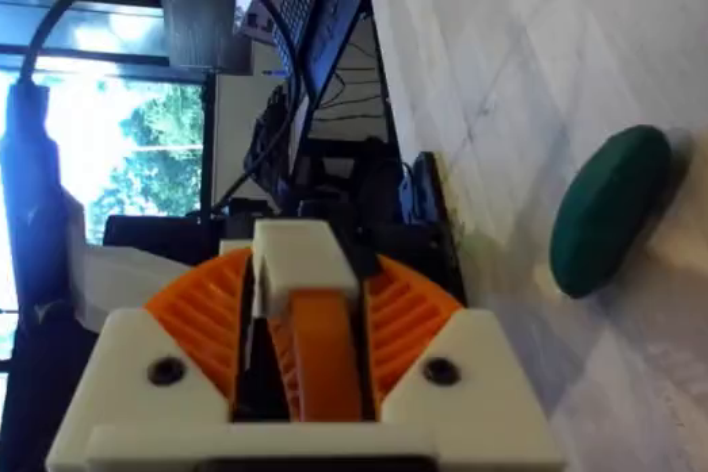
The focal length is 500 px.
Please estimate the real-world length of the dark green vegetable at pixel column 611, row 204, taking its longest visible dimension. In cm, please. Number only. 8.2
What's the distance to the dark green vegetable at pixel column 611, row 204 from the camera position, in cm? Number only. 21.8
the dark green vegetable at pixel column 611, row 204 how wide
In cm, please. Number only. 3.7
